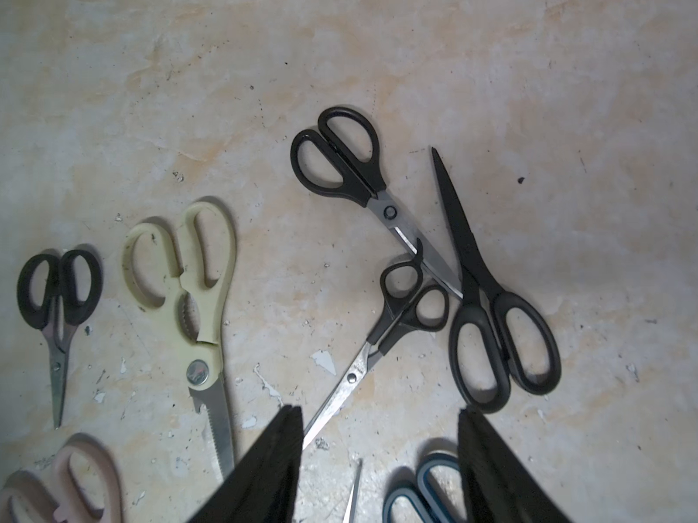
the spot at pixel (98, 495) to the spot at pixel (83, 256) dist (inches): 6.2
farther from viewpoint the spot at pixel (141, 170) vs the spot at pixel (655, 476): spot at pixel (141, 170)
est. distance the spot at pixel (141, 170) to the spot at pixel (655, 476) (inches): 16.4
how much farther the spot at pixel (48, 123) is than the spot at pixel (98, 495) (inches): 1.8
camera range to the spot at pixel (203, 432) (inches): 8.3
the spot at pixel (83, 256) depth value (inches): 9.3
